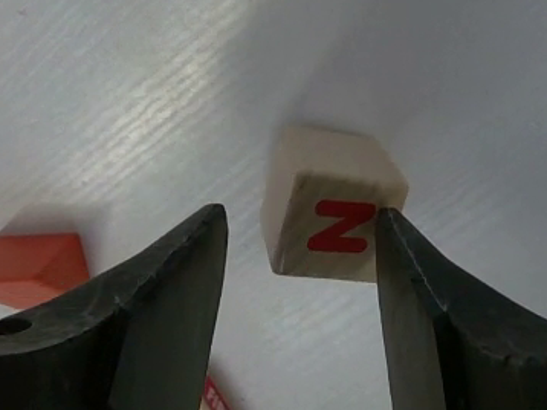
Dragging a cursor across the photo from the left edge to the right edge, which would it pass first, the cube at pixel [330, 179] or the red block at pixel [19, 273]?
A: the cube B: the red block
B
Slicing the image top to bottom at a point between the cube at pixel [330, 179] and the red block at pixel [19, 273], would the cube at pixel [330, 179] be in the right or left half?
A: right B: left
A
